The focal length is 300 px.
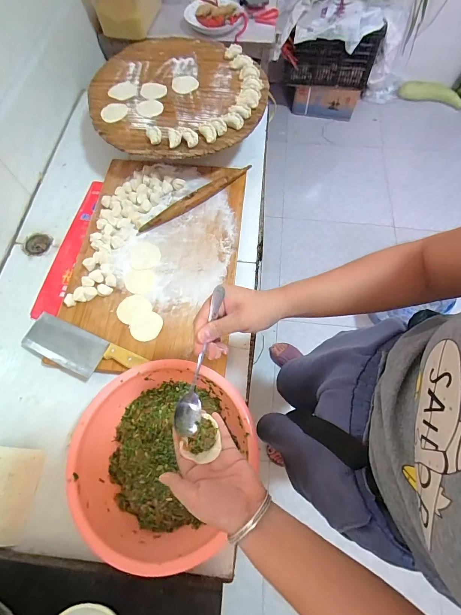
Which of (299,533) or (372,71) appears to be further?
(372,71)

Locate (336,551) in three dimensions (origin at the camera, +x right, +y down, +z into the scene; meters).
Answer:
(0.106, 0.245, 0.300)

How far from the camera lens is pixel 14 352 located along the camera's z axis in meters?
0.63

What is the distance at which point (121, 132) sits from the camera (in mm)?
736

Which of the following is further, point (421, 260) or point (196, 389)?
point (196, 389)

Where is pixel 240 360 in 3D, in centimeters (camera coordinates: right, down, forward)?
(2.0, 11.0, 62.0)

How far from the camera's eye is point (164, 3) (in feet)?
3.72

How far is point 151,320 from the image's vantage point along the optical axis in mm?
635

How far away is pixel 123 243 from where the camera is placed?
71.1cm

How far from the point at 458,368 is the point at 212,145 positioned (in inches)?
26.75

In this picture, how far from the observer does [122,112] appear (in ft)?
2.51

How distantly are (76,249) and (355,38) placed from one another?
5.818 ft

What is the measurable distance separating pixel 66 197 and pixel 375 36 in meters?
1.74

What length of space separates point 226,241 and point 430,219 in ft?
4.93

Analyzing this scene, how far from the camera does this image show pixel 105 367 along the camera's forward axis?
60.2cm

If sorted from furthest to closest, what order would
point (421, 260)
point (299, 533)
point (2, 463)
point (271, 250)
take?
point (271, 250) → point (2, 463) → point (421, 260) → point (299, 533)

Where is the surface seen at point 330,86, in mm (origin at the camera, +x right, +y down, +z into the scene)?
(616, -1365, 1849)

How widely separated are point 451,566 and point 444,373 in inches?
5.18

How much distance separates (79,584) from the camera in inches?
17.18

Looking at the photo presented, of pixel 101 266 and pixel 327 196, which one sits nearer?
pixel 101 266

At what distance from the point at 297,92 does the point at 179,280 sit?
1.94m

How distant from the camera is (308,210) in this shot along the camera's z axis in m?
1.66

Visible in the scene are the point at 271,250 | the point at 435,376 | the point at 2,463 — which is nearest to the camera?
the point at 435,376
